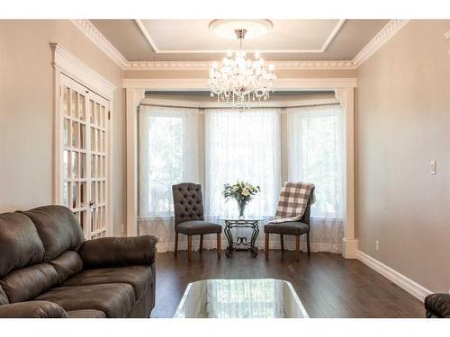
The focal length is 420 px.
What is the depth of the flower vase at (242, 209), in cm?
643.0
